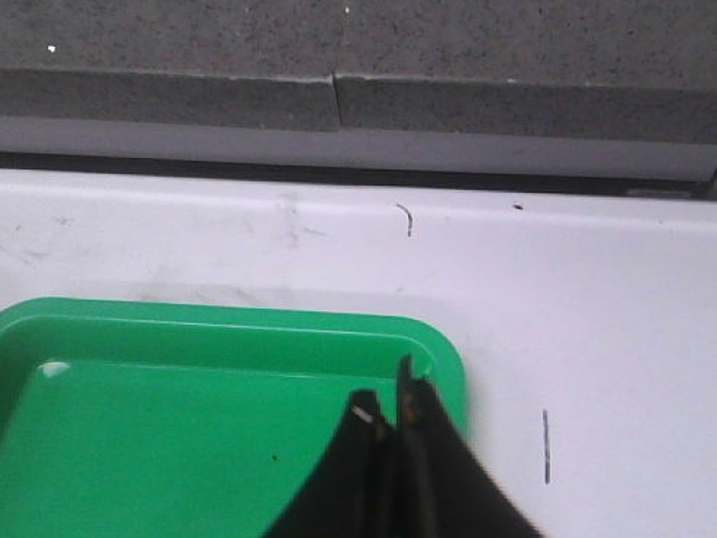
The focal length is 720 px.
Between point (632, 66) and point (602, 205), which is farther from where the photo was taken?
point (602, 205)

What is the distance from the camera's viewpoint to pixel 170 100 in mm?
423

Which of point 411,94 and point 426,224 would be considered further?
point 426,224

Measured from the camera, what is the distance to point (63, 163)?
0.505 metres

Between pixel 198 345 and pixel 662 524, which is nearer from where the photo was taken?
pixel 662 524

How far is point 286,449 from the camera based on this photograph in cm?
36.8

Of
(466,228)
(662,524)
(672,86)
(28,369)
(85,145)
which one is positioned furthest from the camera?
(85,145)

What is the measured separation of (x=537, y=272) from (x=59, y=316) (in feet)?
0.878

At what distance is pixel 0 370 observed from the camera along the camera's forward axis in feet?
1.270

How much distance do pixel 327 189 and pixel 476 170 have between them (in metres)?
0.098

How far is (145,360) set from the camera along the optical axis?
1.313 feet

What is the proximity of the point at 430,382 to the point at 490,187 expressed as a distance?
0.167m

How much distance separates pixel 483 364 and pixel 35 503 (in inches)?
9.24

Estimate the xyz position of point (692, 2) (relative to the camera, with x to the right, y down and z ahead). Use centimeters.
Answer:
(19.4, -15.5, 41.2)

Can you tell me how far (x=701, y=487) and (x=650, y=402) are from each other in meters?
0.046

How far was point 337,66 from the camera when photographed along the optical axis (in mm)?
400

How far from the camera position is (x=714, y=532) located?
0.333m

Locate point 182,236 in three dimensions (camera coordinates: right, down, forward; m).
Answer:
(-0.111, -0.021, 0.459)

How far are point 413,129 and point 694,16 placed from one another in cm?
17.2

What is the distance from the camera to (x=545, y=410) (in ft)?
1.227

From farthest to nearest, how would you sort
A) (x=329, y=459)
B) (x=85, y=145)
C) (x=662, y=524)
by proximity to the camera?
(x=85, y=145) > (x=662, y=524) > (x=329, y=459)

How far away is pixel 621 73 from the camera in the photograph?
0.381m

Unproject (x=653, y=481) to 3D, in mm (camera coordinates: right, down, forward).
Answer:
(142, 102, 349)
